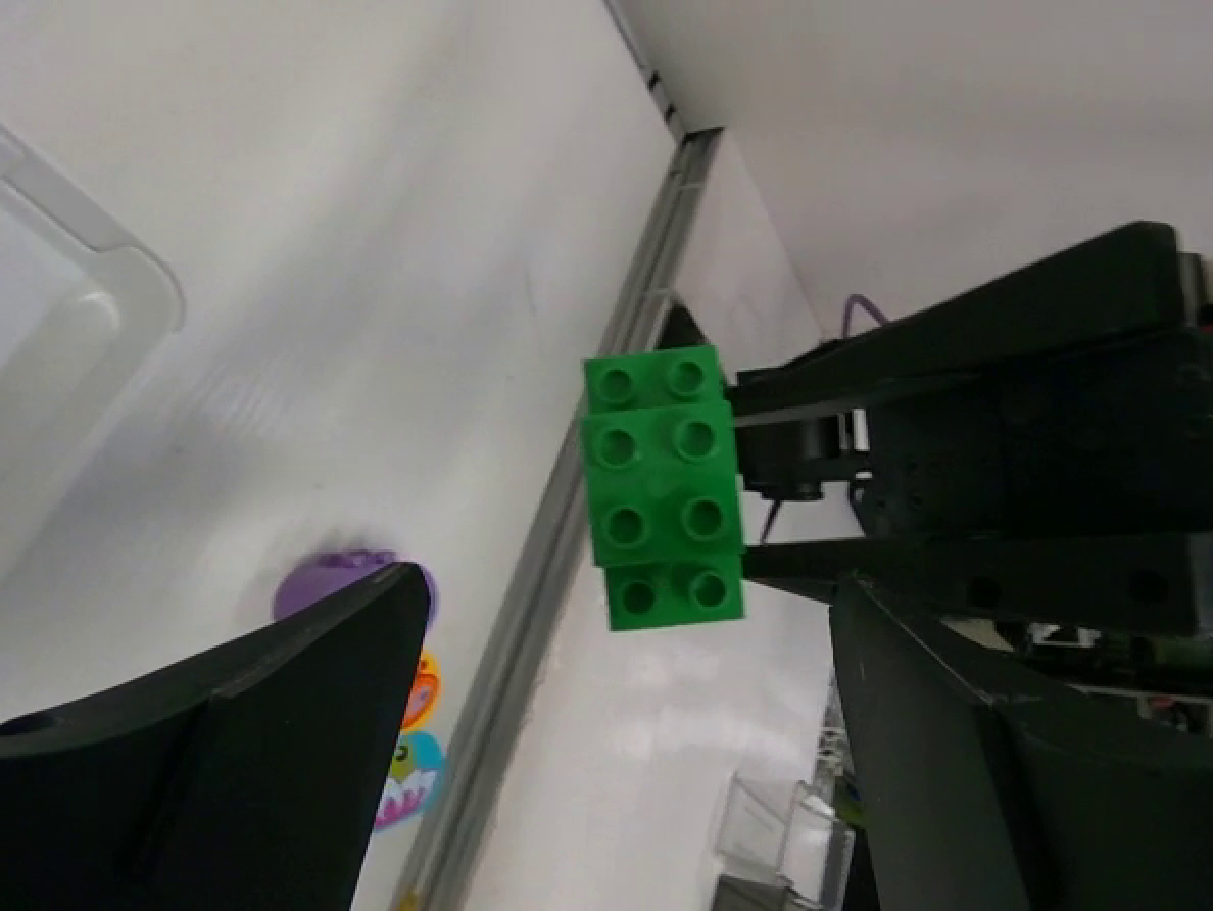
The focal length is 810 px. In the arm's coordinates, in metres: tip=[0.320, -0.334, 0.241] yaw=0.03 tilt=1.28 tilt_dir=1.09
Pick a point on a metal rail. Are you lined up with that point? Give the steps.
Metal rail: at (550, 554)
Where the gripper would land if lowered vertically: (66, 580)
Gap right in the image ≈ 0.263 m
Gap up in the image ≈ 0.019 m
Image right, in the arm's axes = (cos(yaw), sin(yaw)) = (cos(0.03), sin(0.03)) = (1.000, 0.030)
Image up, in the arm's axes = (-sin(yaw), cos(yaw)) = (-0.030, 1.000)
Move = gap right × image right + gap up × image up = 0.263 × (1.000, 0.030) + 0.019 × (-0.030, 1.000) = (0.262, 0.027) m
New position = tip + move = (0.320, -0.334) + (0.262, 0.027) = (0.582, -0.307) m
Distance to move = √(0.262² + 0.027²) = 0.263 m
Lined up (within 0.02 m)? 0.263 ≥ 0.02, so no
